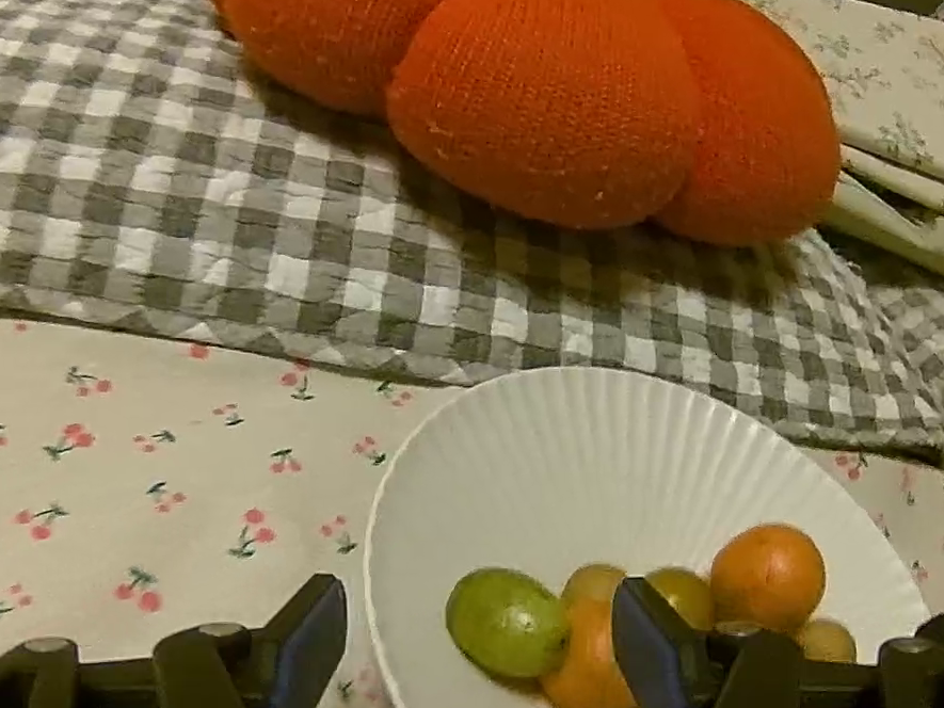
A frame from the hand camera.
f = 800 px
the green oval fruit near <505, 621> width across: 0.03 meters.
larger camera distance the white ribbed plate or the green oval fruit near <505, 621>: The white ribbed plate.
